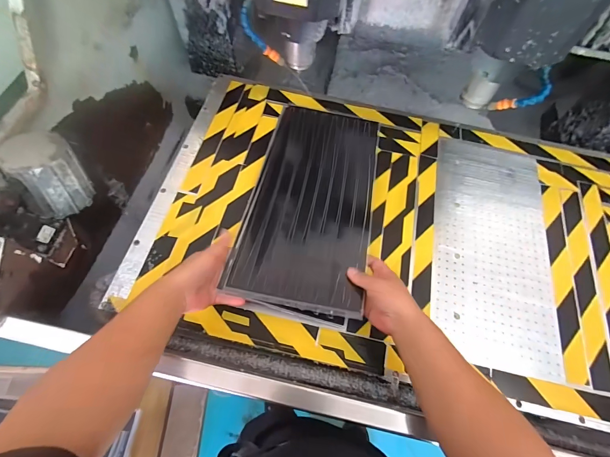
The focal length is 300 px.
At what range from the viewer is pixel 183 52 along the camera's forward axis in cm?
88.7

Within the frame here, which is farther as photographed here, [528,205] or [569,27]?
[528,205]

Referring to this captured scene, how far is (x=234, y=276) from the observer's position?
1.604 ft

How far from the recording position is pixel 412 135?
0.712 metres

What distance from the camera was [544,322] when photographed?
1.730 feet

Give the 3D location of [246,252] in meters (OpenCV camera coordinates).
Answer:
(-0.098, 0.042, 0.516)

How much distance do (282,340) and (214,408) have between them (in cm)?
72.3

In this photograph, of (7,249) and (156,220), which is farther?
(156,220)

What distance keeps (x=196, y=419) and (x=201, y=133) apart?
0.875 metres

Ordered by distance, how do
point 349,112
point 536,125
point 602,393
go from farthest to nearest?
point 536,125, point 349,112, point 602,393

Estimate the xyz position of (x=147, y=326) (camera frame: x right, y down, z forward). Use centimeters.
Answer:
(-18.7, 11.7, 36.2)

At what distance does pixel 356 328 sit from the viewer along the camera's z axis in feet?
1.667

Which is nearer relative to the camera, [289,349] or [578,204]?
[289,349]

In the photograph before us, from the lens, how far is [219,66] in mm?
916

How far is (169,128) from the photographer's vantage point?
95.1 centimetres

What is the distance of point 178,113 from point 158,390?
77.2cm

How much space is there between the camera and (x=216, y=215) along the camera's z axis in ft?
1.950

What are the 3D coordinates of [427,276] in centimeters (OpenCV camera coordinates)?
(22.5, 8.9, 55.7)

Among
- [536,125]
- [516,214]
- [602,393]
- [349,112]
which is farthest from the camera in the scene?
[536,125]

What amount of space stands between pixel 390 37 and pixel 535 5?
0.650 metres

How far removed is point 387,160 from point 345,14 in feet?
0.947

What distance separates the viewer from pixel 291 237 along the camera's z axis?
0.538 metres

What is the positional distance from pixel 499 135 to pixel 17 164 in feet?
3.122
